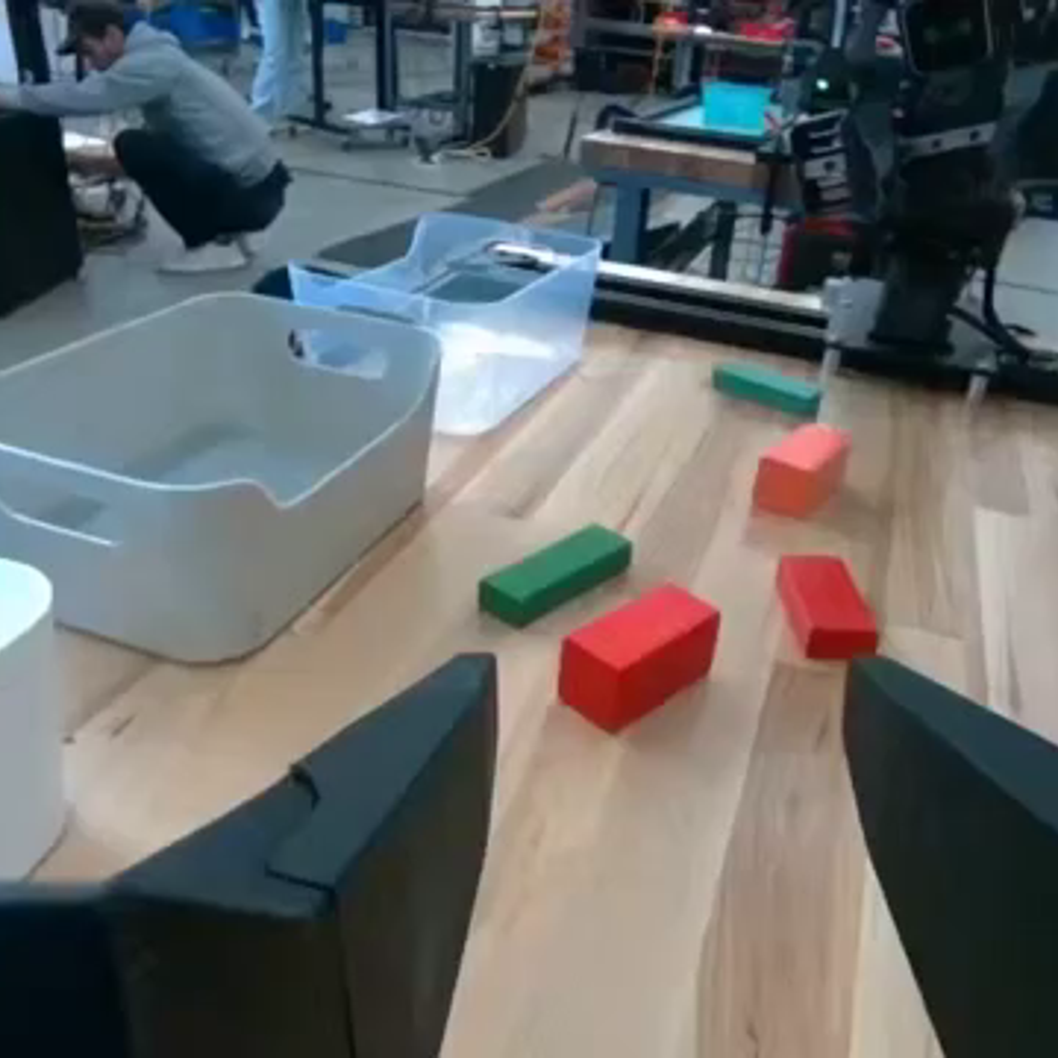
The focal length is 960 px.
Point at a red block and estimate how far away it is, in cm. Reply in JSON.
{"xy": [636, 656], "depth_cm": 34.6}
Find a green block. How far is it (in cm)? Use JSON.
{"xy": [583, 559], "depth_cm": 42.9}
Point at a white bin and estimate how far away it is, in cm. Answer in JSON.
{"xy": [204, 512], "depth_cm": 32.1}
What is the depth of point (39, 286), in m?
3.334
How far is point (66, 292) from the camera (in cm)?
350.7
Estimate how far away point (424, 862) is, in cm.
7.3
